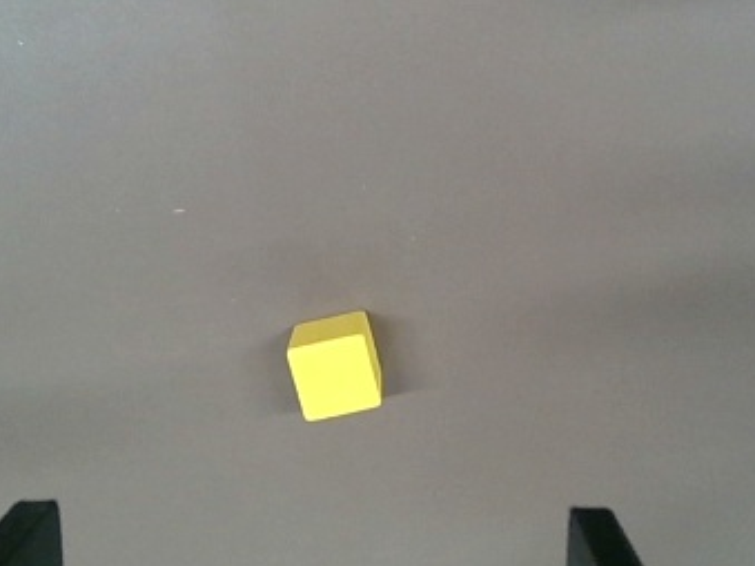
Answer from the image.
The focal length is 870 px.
In gripper-forward terms, how far away is the matte yellow block @ [332, 355] from the tips, in millimeters? A rough figure will do.
about 358mm
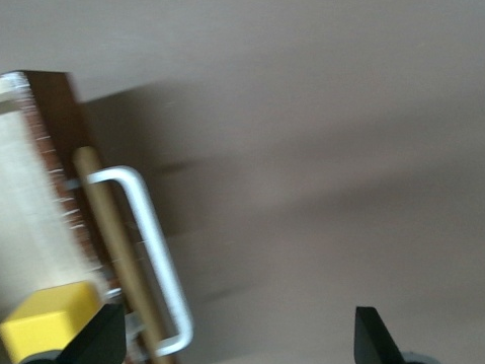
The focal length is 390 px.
In gripper-forward terms, how far away is the handle @ [127, 176] from the tips, in millimeters? A rough figure will do.
about 140mm
